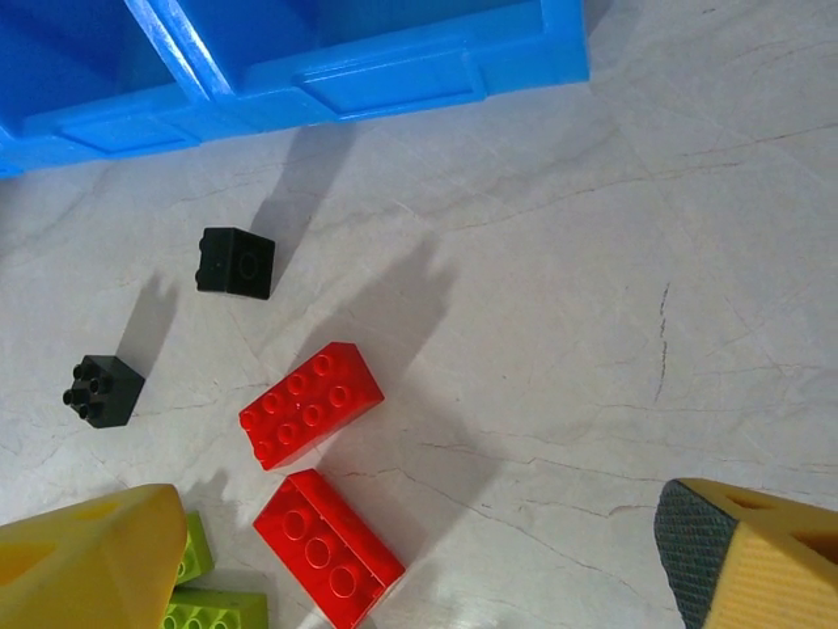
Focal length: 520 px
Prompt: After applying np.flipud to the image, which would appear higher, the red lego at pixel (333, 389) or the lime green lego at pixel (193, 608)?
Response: The lime green lego.

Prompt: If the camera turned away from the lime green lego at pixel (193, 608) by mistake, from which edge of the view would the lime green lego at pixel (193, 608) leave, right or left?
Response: Left.

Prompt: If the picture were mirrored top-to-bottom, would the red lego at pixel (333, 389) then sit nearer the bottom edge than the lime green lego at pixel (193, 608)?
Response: Yes.

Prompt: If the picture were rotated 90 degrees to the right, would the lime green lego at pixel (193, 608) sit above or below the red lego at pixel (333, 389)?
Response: Above.

